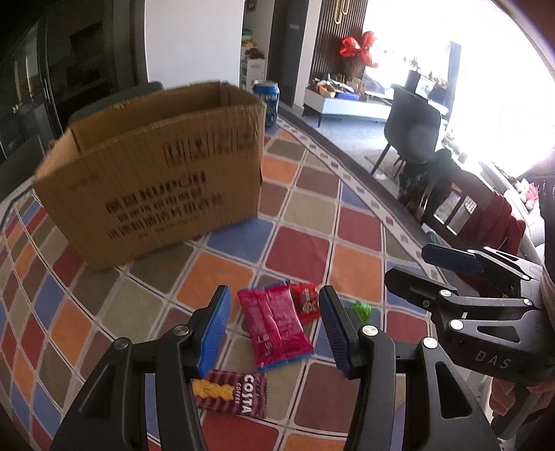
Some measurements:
How much distance lies between the Costa Coffee packet located at (236, 396) and the small red packet located at (307, 300), point to point? Roughly is fine. Use a full sentence.
The distance separating the Costa Coffee packet located at (236, 396) and the small red packet located at (307, 300) is roughly 115 millimetres.
What's the camera's distance to the spot at (138, 100)? Roughly is fine. Tell me briefly.
The spot at (138, 100) is at a depth of 192 millimetres.
How much distance separates the camera from the spot at (143, 164)? Roughly is fine. Tell me briefly.
The depth of the spot at (143, 164) is 143 millimetres.
The small red packet located at (307, 300) and the Costa Coffee packet located at (236, 396): which one is nearer to the camera? Use a full sentence.
Out of the small red packet located at (307, 300) and the Costa Coffee packet located at (236, 396), closest to the camera is the Costa Coffee packet.
What's the depth of the open cardboard box located at (153, 173) in this frame? Roughly is fine. Use a full sentence.
Seen from the camera, the open cardboard box located at (153, 173) lies at a depth of 155 millimetres.
How much distance separates the camera from the spot at (408, 87)? Roughly is fine. Use a full sentence.
The spot at (408, 87) has a depth from the camera of 2284 millimetres.
Depth of the spot at (302, 273) minus depth of the pink snack packet located at (274, 326)? Roughly is fine. Use a full sentence.
The spot at (302, 273) is more remote from the camera than the pink snack packet located at (274, 326) by 54 millimetres.
Measure how far the pink snack packet located at (274, 326) and the open cardboard box located at (153, 173) are from each other. Roughly is fine. Use a full sentence.
In the real scene, the pink snack packet located at (274, 326) and the open cardboard box located at (153, 173) are separated by 172 millimetres, point to point.
